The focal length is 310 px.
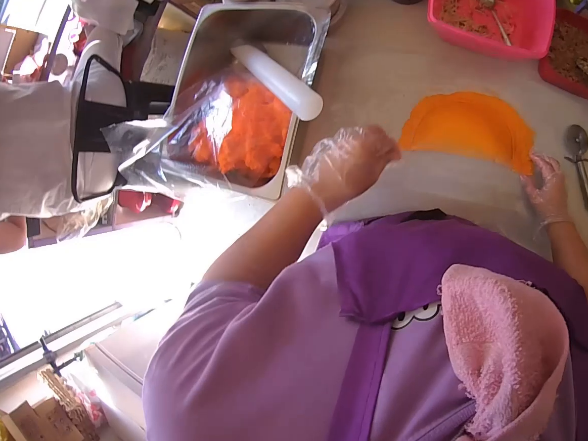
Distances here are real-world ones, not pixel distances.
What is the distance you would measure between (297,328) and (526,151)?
0.522 m

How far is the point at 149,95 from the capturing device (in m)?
0.783

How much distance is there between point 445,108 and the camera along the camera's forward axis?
1.609ft

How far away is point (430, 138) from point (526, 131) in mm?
192

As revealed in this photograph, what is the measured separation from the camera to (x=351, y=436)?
13.0 centimetres

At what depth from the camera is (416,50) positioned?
491mm

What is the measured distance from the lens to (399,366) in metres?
0.150

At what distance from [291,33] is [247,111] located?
0.543 ft

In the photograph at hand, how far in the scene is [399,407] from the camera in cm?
13.1

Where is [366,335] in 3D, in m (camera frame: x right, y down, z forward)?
(0.042, 0.071, 0.179)

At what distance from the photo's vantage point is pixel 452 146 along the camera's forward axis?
19.37 inches

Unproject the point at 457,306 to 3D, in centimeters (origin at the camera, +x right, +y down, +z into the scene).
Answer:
(8.8, 4.9, 15.0)

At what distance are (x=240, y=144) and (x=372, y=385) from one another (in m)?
0.411

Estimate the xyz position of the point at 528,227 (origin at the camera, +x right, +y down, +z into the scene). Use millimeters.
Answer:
(412, 18, 437)

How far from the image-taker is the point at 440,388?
129 mm

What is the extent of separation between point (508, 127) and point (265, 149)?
435 millimetres

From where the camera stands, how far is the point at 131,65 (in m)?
1.069
